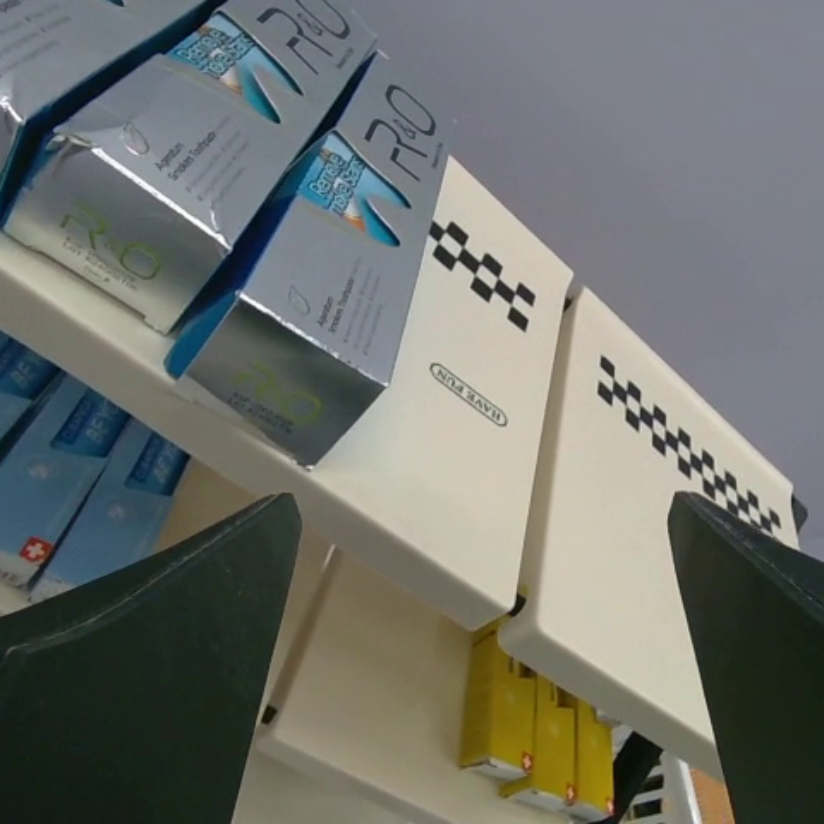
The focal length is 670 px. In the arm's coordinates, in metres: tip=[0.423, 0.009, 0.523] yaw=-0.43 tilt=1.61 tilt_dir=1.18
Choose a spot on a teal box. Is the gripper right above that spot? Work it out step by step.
Teal box: at (9, 531)
Going straight down, the gripper lands at: (314, 612)
Gap right in the picture: about -0.071 m
Gap up in the picture: about 0.075 m
Picture right, in the arm's axes = (cos(yaw), sin(yaw)) = (cos(-0.43), sin(-0.43)) = (0.909, -0.417)
Picture up, in the arm's axes = (-sin(yaw), cos(yaw)) = (0.417, 0.909)
Move = gap right * picture right + gap up * picture up = -0.071 * (0.909, -0.417) + 0.075 * (0.417, 0.909) = (-0.033, 0.098) m
Goal = tip + move = (0.423, 0.009) + (-0.033, 0.098) = (0.390, 0.107) m
Distance to move = sqrt((-0.033)^2 + 0.098^2) = 0.103 m
Lined up (within 0.02 m)? 0.103 >= 0.02, so no
